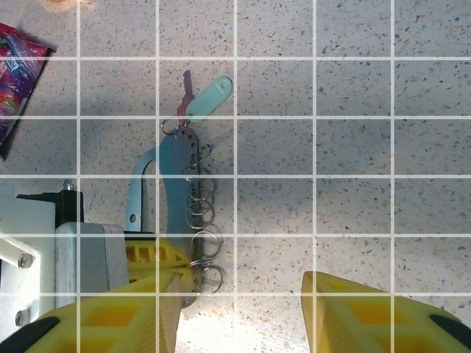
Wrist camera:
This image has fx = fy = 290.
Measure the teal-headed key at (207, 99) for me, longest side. 5.2 centimeters
